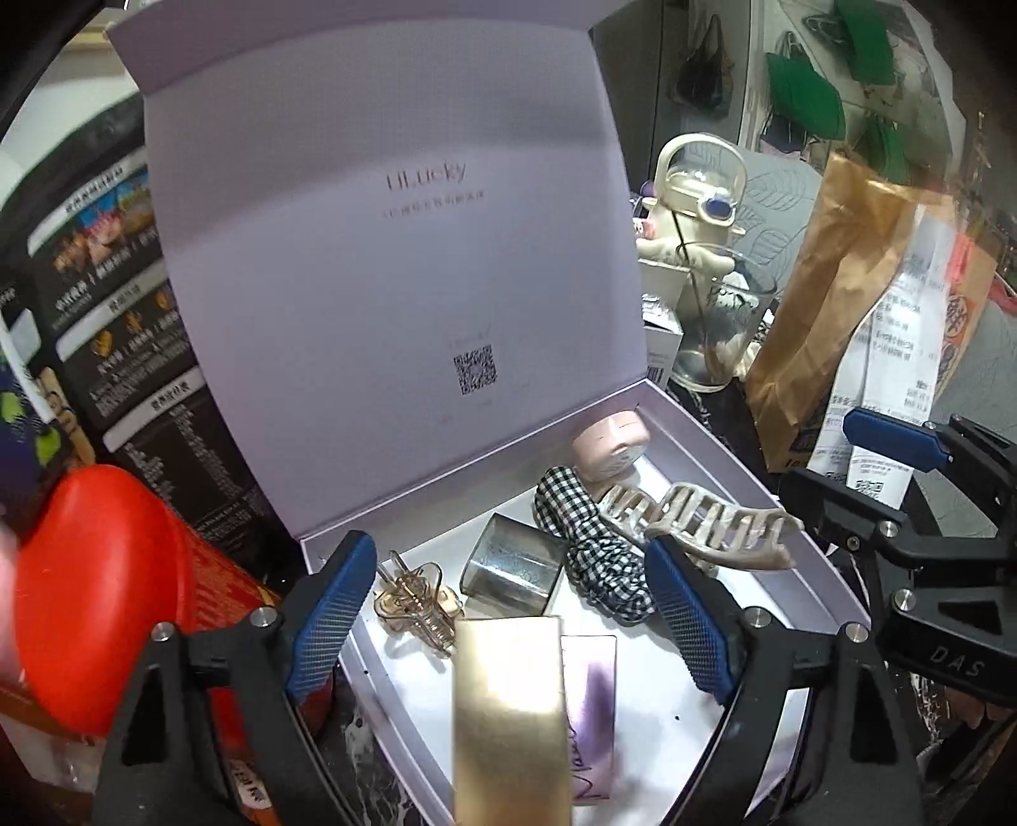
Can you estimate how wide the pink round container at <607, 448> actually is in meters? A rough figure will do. Just about 0.05 m.
